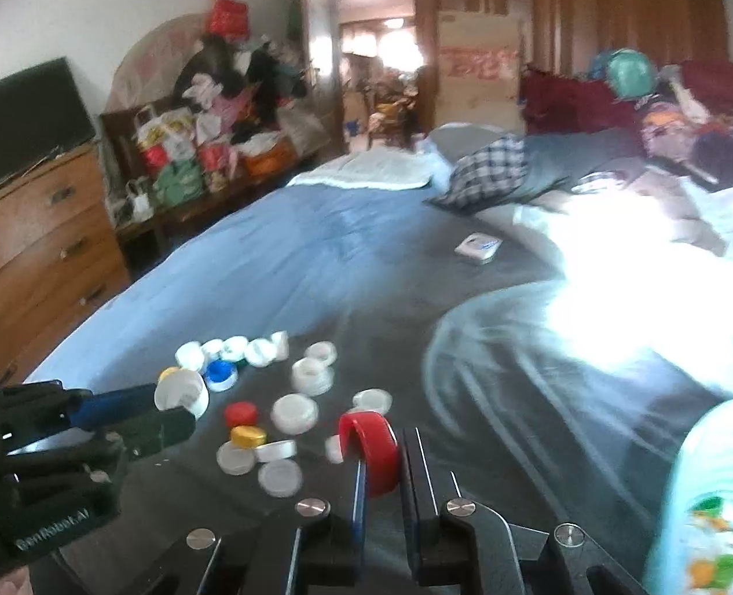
Camera distance of point [136, 272]?
Answer:
45 in
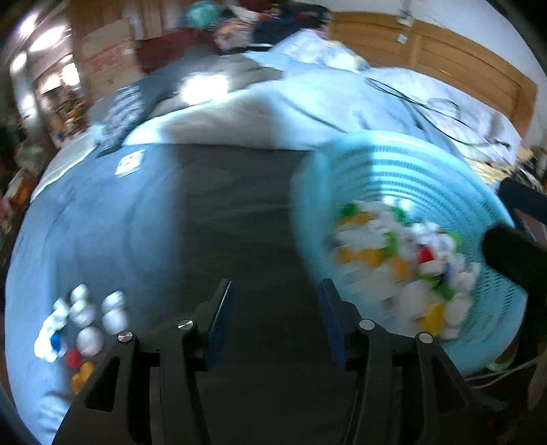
Camera distance of point [169, 250]?
Answer:
11 in
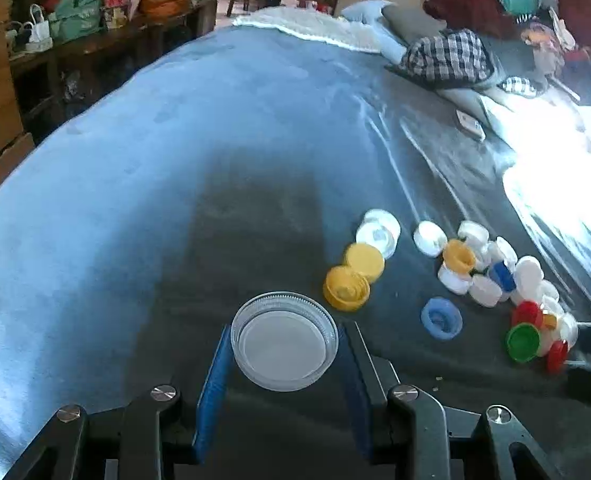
Camera distance of point [187, 125]?
Answer:
12 in
